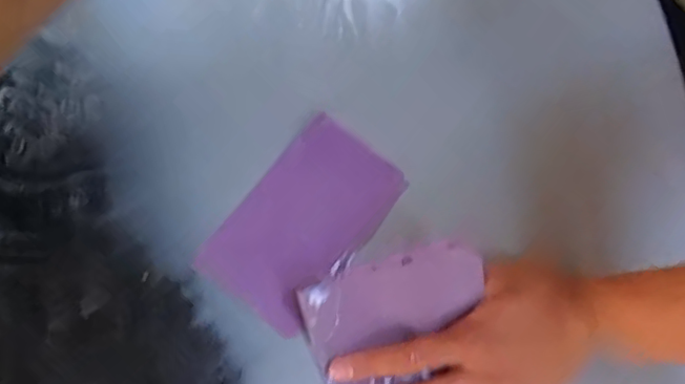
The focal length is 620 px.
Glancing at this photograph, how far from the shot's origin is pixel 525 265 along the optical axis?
1.302ft

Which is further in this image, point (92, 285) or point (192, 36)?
point (192, 36)

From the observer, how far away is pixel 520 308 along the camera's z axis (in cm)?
38.1

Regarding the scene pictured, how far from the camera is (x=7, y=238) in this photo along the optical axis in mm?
390

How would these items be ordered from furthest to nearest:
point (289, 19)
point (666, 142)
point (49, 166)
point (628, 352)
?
1. point (666, 142)
2. point (289, 19)
3. point (49, 166)
4. point (628, 352)

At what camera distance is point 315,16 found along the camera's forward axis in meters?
0.463

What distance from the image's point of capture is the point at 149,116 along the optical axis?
430mm

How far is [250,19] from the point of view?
453 millimetres

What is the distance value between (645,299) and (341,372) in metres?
0.185

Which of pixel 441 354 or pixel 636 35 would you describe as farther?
pixel 636 35

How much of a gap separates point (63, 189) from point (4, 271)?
0.203ft

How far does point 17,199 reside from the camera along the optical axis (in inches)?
15.72

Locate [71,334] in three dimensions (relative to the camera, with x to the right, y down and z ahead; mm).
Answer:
(-166, 87, 377)

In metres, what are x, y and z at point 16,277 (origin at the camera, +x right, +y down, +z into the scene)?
(-0.203, 0.053, 0.384)

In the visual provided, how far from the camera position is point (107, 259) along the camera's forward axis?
39.3 centimetres

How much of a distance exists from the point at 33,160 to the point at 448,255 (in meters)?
0.281

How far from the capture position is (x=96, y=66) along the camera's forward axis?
1.426ft

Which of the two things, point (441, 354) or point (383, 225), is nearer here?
point (441, 354)

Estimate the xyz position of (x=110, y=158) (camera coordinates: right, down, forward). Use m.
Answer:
(-0.157, -0.022, 0.418)

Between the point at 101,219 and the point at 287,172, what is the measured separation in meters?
0.125

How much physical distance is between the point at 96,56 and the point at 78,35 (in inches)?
0.74

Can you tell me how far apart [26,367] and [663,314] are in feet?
1.220

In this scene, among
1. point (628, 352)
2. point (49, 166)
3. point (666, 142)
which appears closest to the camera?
point (628, 352)
